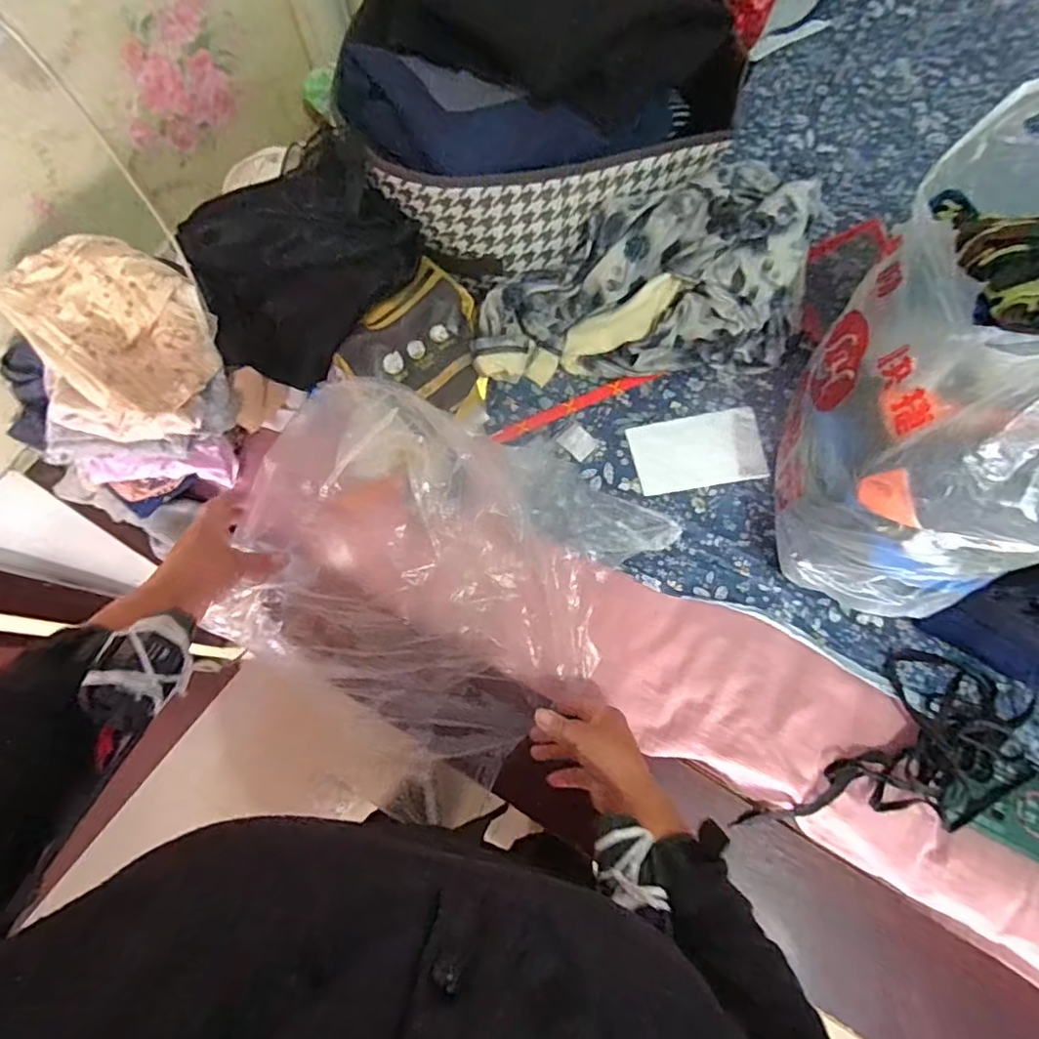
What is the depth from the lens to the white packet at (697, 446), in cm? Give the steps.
Edges: (632, 462), (761, 439)
True size across the view ~ 14.5 cm
Size in pixels = sqrt((761 - 632)**2 + (462 - 439)**2) = 131 px
Focal length ~ 590 px
Distance = focal length * true size / size in pixels = 590 * 14.5 / 131 = 65.3 cm
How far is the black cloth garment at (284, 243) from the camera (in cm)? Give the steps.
Edges: (223, 363), (411, 219)
True size across the view ~ 23.1 cm
Size in pixels = sqrt((411 - 223)**2 + (363 - 219)**2) = 237 px
Distance = focal length * true size / size in pixels = 590 * 23.1 / 237 = 57.5 cm
